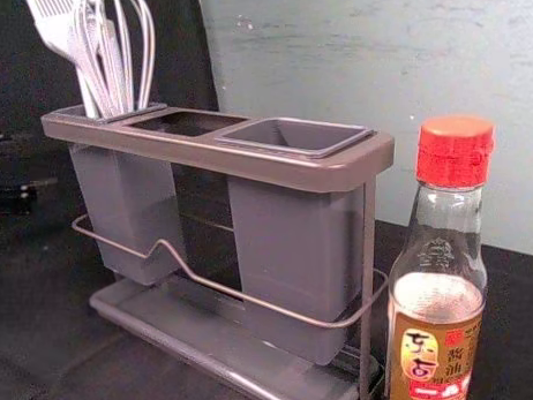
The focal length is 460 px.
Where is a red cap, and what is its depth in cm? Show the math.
Position in the image: (456, 144)
Edges: (419, 147), (489, 154)
Apparent span = √((489 − 419)² + (154 − 147)²) = 70 px
True span ≈ 2.8 cm
Distance = focal length × true span ÷ apparent span = 460 × 2.8 ÷ 70 = 18.4 cm
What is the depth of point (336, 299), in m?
0.239
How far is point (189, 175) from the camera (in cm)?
77.8
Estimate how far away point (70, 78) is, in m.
0.825
